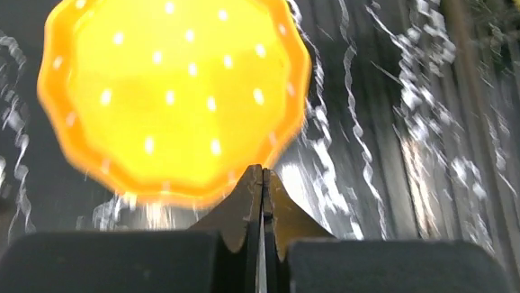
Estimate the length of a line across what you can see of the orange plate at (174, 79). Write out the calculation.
Real size ≈ 19.5 cm
Edges: (43, 56), (306, 92)
Apparent size = √((306 - 43)² + (92 - 56)²) = 265 px
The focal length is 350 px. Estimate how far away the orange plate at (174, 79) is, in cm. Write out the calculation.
Distance from the camera = focal length · real size / apparent size = 350 · 19.5 / 265 = 25.8 cm
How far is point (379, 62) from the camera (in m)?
0.315
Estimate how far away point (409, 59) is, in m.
0.319
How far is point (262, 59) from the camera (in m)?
0.285
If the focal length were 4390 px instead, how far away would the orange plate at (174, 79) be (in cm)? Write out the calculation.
Distance from the camera = focal length · real size / apparent size = 4390 · 19.5 / 265 = 323.0 cm
